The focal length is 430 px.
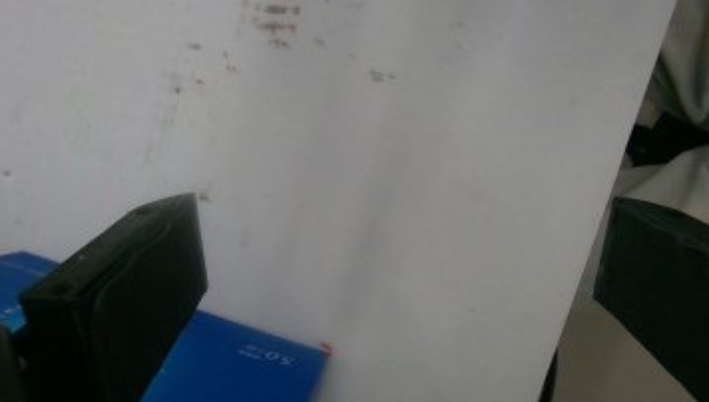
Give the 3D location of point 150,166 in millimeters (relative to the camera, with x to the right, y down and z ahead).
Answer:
(-144, -24, 304)

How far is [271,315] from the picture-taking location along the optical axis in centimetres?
30.3

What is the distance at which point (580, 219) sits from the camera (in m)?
0.273

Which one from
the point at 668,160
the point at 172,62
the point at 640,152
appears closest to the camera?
the point at 172,62

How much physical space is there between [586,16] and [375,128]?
5.72 inches

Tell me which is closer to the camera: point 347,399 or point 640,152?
point 347,399

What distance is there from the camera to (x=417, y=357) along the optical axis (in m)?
0.294

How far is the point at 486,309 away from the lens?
0.936ft

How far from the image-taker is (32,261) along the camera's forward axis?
310 millimetres

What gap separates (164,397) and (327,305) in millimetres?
114

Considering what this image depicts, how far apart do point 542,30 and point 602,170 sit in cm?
9.4

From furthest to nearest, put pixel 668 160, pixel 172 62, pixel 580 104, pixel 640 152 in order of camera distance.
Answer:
pixel 640 152
pixel 668 160
pixel 172 62
pixel 580 104

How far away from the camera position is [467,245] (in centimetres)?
28.3

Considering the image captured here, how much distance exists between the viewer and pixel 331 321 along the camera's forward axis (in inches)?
11.76

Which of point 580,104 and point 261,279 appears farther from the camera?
point 261,279

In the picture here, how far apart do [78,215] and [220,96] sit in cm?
13.9

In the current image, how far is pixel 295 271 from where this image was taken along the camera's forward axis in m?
0.298

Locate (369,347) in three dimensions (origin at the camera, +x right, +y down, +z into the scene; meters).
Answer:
(0.010, 0.101, 0.297)

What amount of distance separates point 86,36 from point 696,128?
56.7 centimetres

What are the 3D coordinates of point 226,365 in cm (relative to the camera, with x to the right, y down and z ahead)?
(-7.6, 9.7, 25.5)

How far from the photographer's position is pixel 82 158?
1.017ft

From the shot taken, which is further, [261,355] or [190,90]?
[190,90]

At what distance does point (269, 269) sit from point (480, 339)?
150mm
